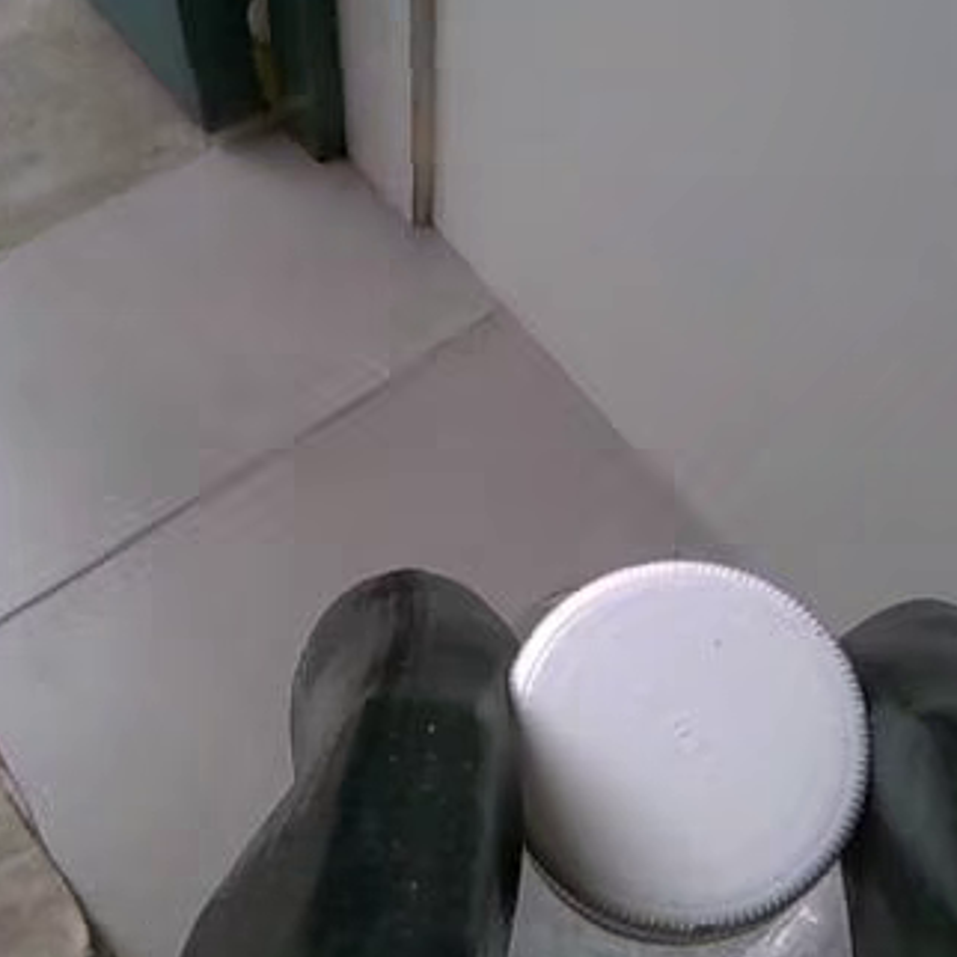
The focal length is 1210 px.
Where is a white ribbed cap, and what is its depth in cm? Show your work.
Position in the image: (688, 702)
Endpoints: (671, 561), (715, 930)
Span in the image = sqrt((715 - 671)**2 + (930 - 561)**2) = 372 px
Real span ~ 2.7 cm
Distance from the camera = focal length * real span / span in the image = 1210 * 2.7 / 372 = 8.8 cm
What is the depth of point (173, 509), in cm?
82.0
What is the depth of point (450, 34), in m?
0.74
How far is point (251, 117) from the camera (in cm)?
92.0
